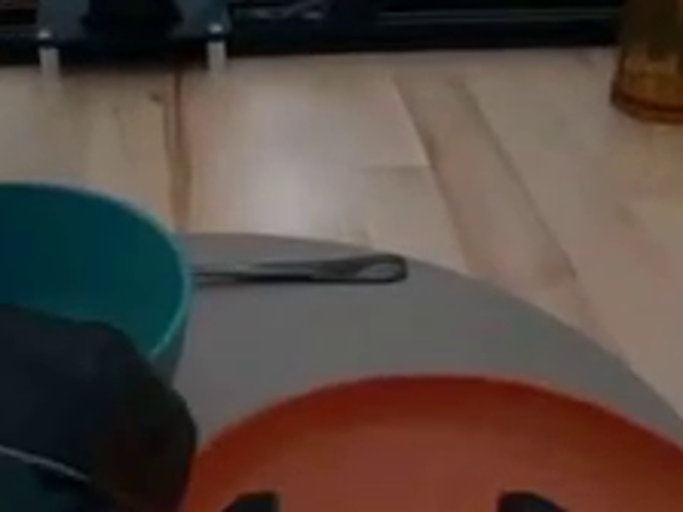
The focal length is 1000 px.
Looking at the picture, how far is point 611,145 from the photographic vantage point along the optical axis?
1.917ft

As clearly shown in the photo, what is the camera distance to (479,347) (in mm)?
415

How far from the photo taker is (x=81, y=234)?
1.223 ft

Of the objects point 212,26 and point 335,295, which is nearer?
point 335,295

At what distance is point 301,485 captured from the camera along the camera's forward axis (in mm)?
325

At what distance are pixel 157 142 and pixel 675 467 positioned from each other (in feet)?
1.161

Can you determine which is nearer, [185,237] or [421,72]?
[185,237]

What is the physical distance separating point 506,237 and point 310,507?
218mm

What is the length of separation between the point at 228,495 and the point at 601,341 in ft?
0.618

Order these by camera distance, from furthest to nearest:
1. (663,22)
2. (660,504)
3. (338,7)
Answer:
(338,7) > (663,22) > (660,504)

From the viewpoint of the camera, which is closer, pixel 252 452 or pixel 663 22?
pixel 252 452

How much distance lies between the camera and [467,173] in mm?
550

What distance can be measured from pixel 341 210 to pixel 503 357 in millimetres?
138

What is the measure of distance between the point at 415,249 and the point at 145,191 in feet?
0.485

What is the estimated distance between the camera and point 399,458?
0.338 meters

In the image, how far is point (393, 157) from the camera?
22.15 inches

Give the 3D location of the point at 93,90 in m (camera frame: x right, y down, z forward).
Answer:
(-0.155, -0.101, 0.629)

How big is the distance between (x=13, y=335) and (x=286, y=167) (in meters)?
0.421

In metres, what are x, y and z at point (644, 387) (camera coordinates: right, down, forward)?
(0.121, 0.053, 0.397)

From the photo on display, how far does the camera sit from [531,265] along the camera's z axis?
47.4cm

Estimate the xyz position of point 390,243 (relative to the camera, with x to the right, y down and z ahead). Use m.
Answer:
(0.023, -0.005, 0.486)

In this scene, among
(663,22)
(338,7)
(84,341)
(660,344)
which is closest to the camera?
(84,341)

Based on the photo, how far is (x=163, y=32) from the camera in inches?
26.06
